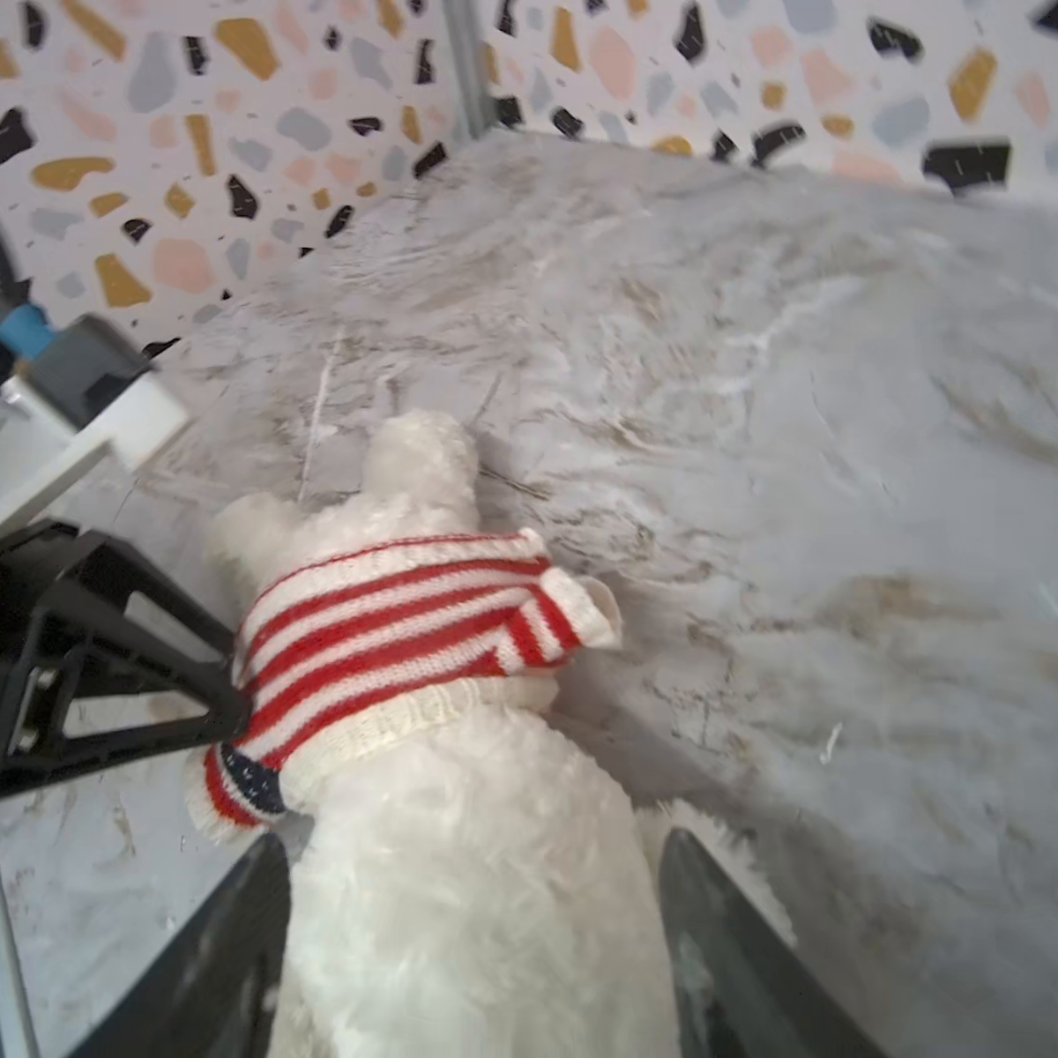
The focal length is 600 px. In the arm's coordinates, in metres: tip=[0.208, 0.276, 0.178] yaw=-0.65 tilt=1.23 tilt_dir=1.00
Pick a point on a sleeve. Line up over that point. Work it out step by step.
Sleeve: at (567, 614)
Going straight down, the gripper lands at: (531, 951)
Gap right in the image ≈ 0.019 m
Gap up in the image ≈ 0.101 m
Image right, in the arm's axes = (cos(yaw), sin(yaw)) = (cos(-0.65), sin(-0.65)) = (0.796, -0.605)
Image up, in the arm's axes = (-sin(yaw), cos(yaw)) = (0.605, 0.796)
Move = gap right * image right + gap up * image up = 0.019 * (0.796, -0.605) + 0.101 * (0.605, 0.796) = (0.076, 0.069) m
Target = tip + move = (0.208, 0.276) + (0.076, 0.069) = (0.284, 0.345) m
Distance to move = sqrt(0.076^2 + 0.069^2) = 0.103 m
Lined up to begin with (within 0.02 m)? 0.103 >= 0.02, so no
